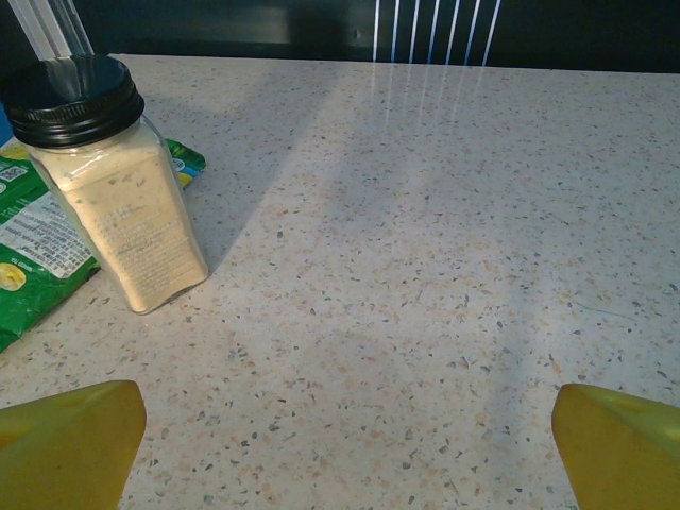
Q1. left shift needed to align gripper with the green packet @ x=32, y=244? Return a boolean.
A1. True

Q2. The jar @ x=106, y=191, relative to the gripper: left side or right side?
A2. Left

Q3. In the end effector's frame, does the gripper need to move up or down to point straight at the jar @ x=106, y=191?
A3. Up

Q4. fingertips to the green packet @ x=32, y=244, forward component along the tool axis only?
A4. ~11.3 cm

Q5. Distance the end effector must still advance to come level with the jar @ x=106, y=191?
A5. ~7.6 cm

